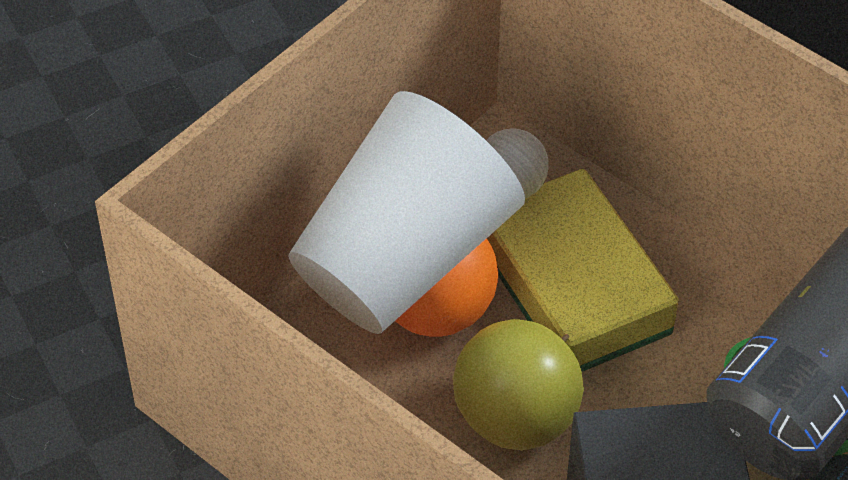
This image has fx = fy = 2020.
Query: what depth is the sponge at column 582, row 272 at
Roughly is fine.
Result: About 1.09m.
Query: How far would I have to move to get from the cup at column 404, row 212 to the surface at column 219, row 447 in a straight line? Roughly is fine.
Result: That's roughly 0.16m.
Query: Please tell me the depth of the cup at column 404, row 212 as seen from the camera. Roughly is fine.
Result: It's 0.98m away.
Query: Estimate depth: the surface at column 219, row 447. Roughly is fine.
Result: The camera is 1.03m from the surface at column 219, row 447.
